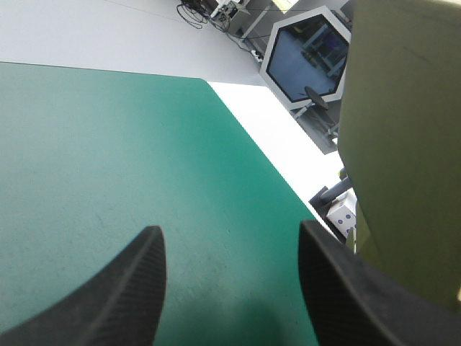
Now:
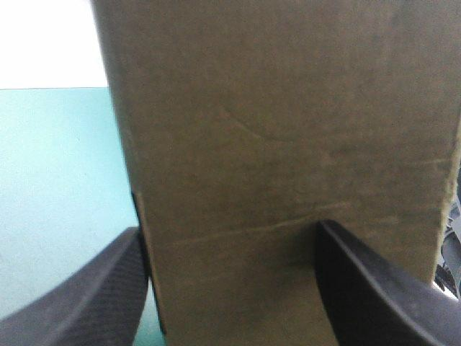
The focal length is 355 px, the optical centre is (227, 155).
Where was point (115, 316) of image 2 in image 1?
on the gripper
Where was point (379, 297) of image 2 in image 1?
on the gripper
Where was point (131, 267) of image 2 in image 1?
on the gripper
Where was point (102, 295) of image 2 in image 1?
on the gripper
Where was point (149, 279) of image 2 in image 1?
on the gripper
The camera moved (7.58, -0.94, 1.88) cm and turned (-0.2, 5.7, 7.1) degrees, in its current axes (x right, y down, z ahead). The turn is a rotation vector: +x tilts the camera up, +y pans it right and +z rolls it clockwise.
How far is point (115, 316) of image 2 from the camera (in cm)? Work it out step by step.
Match in image 1: it moves with the camera, so can't triangulate
Estimated depth ≈ 8.9 cm
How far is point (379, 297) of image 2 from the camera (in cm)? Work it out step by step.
Match in image 1: it moves with the camera, so can't triangulate
Estimated depth ≈ 7.4 cm
